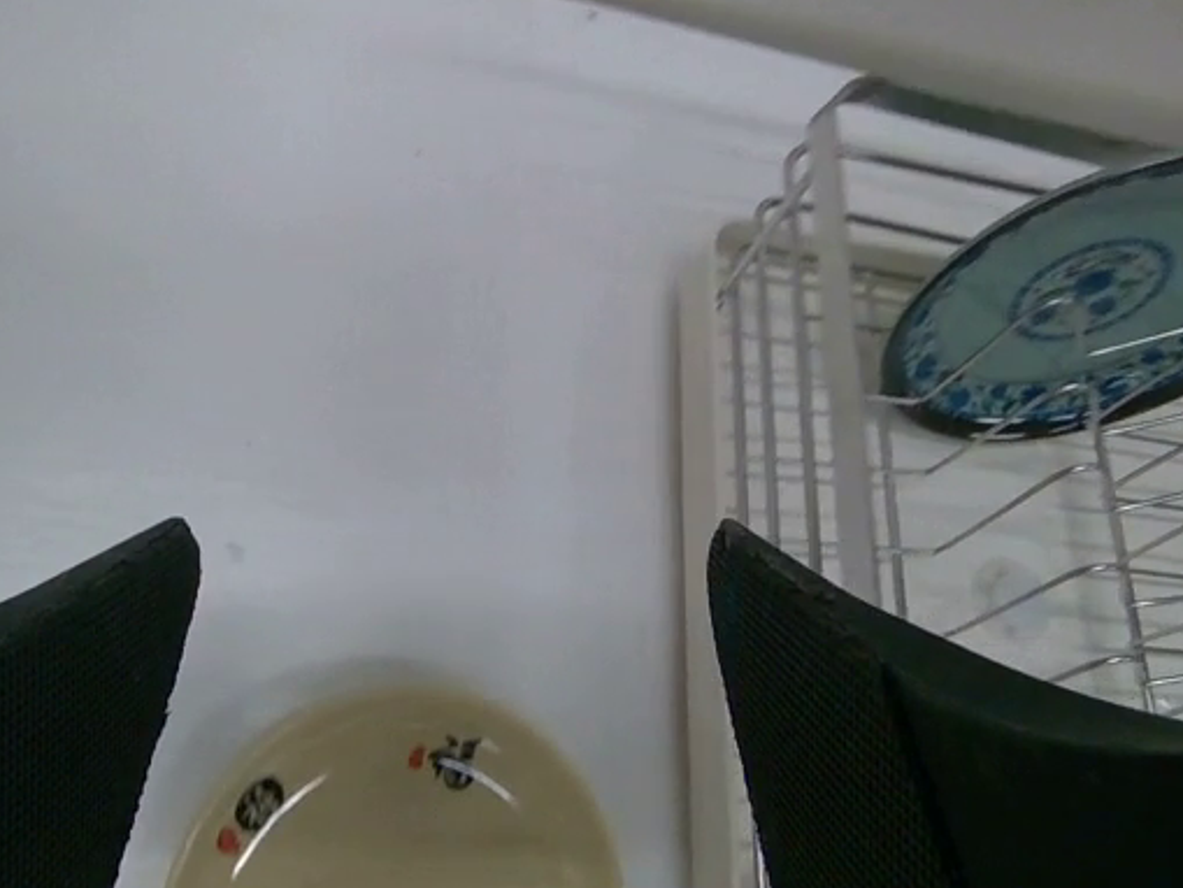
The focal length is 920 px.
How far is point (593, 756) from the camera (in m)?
0.336
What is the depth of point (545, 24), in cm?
42.8
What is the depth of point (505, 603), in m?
0.344
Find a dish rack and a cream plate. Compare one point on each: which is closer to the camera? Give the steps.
Dish rack: pixel (1065, 559), depth ≈ 39.2 cm
Cream plate: pixel (407, 833), depth ≈ 30.9 cm
Compare the depths: 30.9 < 39.2
Answer: cream plate
